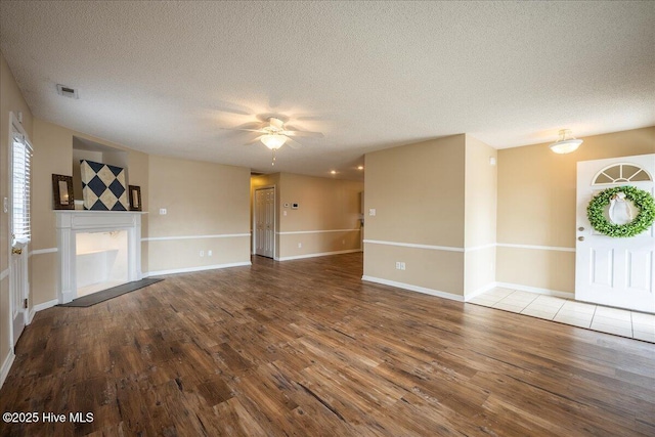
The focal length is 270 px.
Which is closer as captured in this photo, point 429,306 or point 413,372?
point 413,372

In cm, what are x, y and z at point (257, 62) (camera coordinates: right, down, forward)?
(-56, -124, 218)

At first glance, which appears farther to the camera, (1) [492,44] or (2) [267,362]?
(2) [267,362]

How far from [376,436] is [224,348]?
63.5 inches

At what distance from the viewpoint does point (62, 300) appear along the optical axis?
12.6 ft

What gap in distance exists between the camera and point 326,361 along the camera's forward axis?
7.75 ft

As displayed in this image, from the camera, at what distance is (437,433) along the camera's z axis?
1.60 m

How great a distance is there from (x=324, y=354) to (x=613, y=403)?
2.06 m

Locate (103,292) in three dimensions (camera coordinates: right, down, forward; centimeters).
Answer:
(-357, 118, 438)

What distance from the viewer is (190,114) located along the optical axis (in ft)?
10.7

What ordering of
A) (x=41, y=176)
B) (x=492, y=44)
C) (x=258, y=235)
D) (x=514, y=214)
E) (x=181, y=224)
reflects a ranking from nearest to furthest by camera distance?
(x=492, y=44) → (x=41, y=176) → (x=514, y=214) → (x=181, y=224) → (x=258, y=235)

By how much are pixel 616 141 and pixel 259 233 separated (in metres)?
7.96

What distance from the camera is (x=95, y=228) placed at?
434 cm

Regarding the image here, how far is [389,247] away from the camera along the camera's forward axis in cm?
496

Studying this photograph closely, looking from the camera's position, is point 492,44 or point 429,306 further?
point 429,306

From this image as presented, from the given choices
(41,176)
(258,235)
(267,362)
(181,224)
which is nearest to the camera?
(267,362)

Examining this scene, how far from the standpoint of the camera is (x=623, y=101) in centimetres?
284

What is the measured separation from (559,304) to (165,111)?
5824 mm

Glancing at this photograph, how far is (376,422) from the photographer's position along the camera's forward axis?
66.2 inches

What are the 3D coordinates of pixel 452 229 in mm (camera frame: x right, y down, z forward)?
(1899, 171, 4148)

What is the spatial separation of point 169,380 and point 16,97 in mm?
2980

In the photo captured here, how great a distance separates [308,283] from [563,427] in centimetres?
382

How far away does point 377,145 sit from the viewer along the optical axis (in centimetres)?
475
